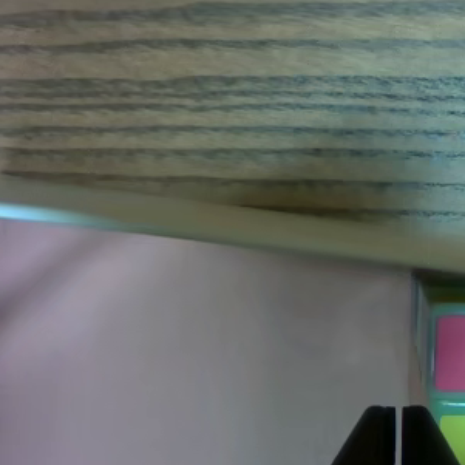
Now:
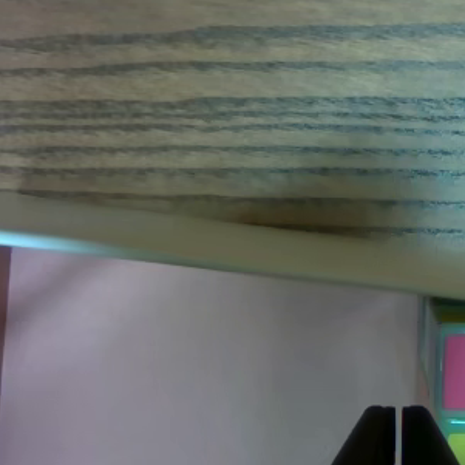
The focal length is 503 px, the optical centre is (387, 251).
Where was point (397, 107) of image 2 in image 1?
[392, 86]
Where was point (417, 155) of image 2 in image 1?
[412, 136]
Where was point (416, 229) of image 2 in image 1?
[410, 211]
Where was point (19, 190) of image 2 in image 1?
[4, 171]
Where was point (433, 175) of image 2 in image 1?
[428, 156]
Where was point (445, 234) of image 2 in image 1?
[440, 216]
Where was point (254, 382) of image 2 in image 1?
[246, 366]
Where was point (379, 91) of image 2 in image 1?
[373, 70]
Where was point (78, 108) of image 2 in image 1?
[64, 87]
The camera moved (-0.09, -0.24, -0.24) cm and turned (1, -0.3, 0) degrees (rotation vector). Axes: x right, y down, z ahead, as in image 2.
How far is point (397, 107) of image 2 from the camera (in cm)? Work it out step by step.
Match in image 1: (392, 86)
Lens distortion: small
Corrected for the turn = (392, 86) rotated by (-1, 0.3, 0) degrees = (395, 96)
Shift in y = 96 - 107 = -11 px
Pixels from centre = 96 - 251 = -155 px
Depth = (focal length · move down - pixels from centre · move ahead) / shift = (503 · (-0.24) - (-155) · (-0.24)) / (-11) = (-120.72 - 37.2) / (-11) = -157.92 / (-11) = 14.4 cm
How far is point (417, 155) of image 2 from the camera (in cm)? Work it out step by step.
Match in image 1: (412, 136)
Lens distortion: small
Corrected for the turn = (412, 136) rotated by (-1, 0.3, 0) degrees = (415, 145)
Shift in y = 145 - 155 = -10 px
Pixels from centre = 145 - 251 = -106 px
Depth = (focal length · move down - pixels from centre · move ahead) / shift = (503 · (-0.24) - (-106) · (-0.24)) / (-10) = (-120.72 - 25.44) / (-10) = -146.16 / (-10) = 14.6 cm
